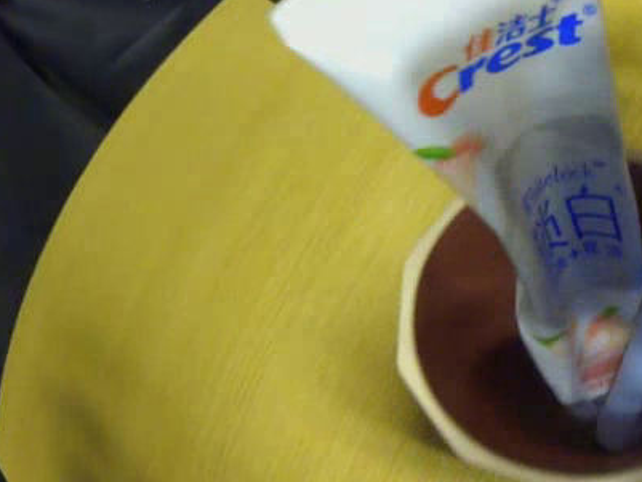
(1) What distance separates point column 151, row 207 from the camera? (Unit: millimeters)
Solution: Its depth is about 368mm.
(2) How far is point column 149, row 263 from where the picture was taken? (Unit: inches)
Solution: 13in.
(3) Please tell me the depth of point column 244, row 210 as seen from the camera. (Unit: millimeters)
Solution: 307mm.
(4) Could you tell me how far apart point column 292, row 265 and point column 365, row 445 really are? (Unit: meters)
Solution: About 0.11m, straight-line.
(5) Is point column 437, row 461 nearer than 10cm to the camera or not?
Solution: no
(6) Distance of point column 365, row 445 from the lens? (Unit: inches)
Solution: Close to 8in.
